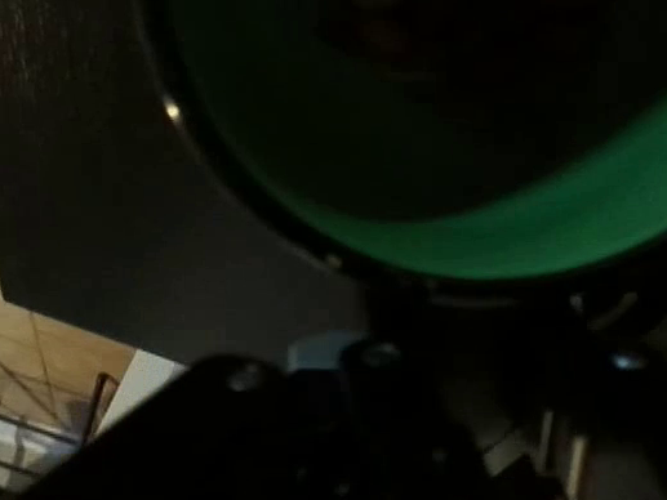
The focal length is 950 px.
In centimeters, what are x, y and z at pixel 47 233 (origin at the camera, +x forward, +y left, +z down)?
(51.4, 15.9, -0.9)

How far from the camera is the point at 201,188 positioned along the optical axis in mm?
436

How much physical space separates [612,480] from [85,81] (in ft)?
1.08

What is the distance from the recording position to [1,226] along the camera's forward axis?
52.5 centimetres

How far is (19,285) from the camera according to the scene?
0.58 m

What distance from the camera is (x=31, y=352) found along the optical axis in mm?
2807

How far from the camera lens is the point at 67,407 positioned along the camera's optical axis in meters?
3.10

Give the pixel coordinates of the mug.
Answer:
[603,237]

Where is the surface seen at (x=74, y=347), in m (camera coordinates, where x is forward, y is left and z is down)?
(2.672, 0.743, 0.278)

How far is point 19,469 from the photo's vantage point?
315.5cm

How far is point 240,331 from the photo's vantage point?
1.763 feet

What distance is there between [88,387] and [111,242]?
8.228 feet

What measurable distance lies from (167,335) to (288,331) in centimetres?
8.9

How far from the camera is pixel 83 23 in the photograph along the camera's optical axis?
14.59 inches
